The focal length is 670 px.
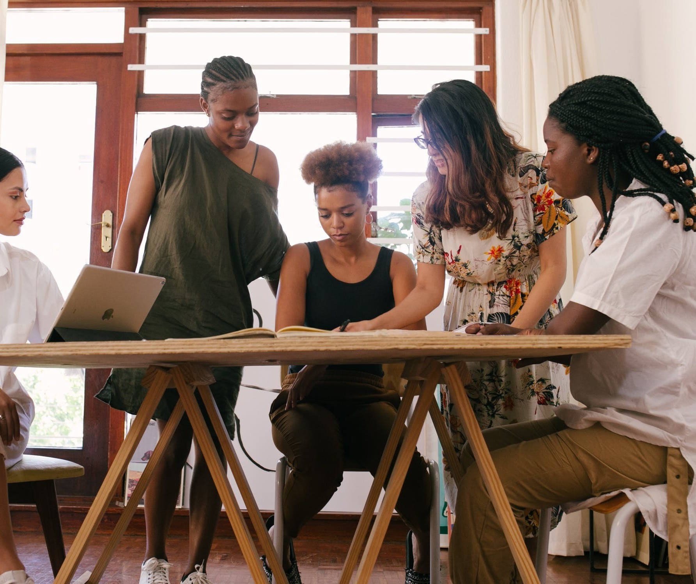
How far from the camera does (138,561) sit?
2.39 meters

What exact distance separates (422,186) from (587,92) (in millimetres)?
547

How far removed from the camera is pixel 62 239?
10.5 feet

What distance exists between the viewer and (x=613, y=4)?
3023 millimetres

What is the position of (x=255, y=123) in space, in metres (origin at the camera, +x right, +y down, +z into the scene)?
(-0.25, -0.45, 1.77)

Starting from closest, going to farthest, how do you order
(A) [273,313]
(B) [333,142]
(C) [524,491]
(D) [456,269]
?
1. (C) [524,491]
2. (D) [456,269]
3. (B) [333,142]
4. (A) [273,313]

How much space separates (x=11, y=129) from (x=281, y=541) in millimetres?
2668

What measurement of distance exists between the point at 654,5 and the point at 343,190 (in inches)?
74.3

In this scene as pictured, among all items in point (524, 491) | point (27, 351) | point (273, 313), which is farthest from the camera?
point (273, 313)

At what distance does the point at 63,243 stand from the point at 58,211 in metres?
0.16

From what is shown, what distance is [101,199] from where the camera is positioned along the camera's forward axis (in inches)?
125

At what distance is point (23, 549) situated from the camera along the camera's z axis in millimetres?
2598

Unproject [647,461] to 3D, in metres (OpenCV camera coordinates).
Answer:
(0.46, 0.26, 1.04)

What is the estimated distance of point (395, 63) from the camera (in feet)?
10.6

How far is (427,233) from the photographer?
164 centimetres

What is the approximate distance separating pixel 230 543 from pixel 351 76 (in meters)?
2.18

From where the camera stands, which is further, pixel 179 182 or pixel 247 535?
pixel 179 182

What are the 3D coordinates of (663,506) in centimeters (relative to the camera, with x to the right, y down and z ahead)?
(48, 33, 101)

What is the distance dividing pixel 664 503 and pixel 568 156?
60 centimetres

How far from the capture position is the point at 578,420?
43.8 inches

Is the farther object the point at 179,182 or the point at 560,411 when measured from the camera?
the point at 179,182

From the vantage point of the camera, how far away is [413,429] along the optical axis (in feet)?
3.64

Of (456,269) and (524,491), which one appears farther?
(456,269)
